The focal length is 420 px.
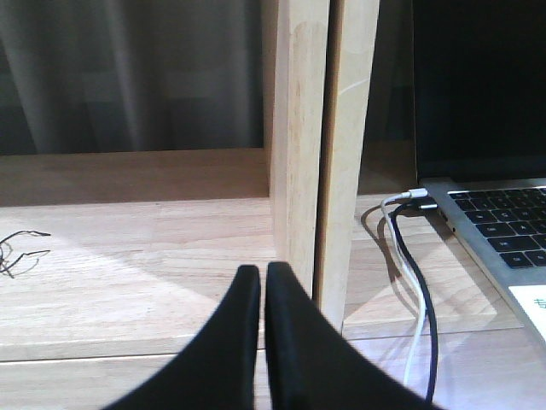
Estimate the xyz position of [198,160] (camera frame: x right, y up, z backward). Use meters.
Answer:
(-0.080, 0.034, -0.515)

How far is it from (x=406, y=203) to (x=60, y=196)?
355 millimetres

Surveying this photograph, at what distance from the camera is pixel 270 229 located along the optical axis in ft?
1.279

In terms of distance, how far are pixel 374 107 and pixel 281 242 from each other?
39.2cm

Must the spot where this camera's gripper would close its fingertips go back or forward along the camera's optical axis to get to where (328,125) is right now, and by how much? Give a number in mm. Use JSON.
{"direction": "forward", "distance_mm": 108}

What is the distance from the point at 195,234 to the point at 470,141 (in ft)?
0.985

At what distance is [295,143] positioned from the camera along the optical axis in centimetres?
22.4

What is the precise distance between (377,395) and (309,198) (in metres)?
0.183

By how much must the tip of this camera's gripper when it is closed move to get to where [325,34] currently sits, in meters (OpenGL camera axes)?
(0.029, 0.102, -0.078)

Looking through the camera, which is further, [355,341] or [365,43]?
[355,341]

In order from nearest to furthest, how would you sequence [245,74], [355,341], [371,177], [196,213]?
1. [355,341]
2. [196,213]
3. [371,177]
4. [245,74]

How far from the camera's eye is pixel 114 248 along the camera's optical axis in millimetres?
369

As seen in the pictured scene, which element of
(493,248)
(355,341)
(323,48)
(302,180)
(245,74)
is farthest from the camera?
(245,74)

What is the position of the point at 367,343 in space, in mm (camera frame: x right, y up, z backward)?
(76, -114, -309)

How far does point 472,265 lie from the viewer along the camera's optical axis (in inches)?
13.73

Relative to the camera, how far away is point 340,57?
0.206 meters

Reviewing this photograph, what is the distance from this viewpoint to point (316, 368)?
0.068m

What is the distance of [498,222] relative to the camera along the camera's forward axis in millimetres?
379

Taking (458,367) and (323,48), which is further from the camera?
(458,367)

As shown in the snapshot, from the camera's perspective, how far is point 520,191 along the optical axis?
16.63 inches

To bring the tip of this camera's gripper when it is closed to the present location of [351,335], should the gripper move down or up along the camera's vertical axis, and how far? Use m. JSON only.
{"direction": "down", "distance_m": 0.076}

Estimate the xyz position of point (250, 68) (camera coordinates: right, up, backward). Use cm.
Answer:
(-1.9, 16.6, -58.9)

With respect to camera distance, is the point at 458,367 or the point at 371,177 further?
the point at 371,177

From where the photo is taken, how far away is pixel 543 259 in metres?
0.336

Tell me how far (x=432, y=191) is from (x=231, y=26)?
334mm

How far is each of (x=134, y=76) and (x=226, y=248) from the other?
1.106 feet

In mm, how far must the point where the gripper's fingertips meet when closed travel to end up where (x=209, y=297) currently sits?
208
